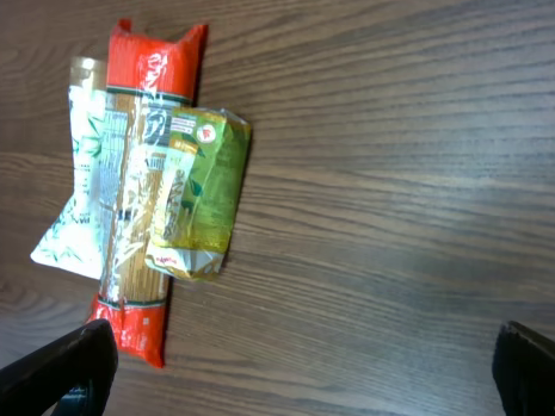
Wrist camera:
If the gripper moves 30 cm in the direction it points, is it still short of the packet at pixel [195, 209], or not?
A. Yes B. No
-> B. No
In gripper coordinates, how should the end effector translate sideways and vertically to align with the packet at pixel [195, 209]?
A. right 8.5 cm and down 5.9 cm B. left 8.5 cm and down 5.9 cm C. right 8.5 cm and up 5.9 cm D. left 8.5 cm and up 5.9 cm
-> B. left 8.5 cm and down 5.9 cm
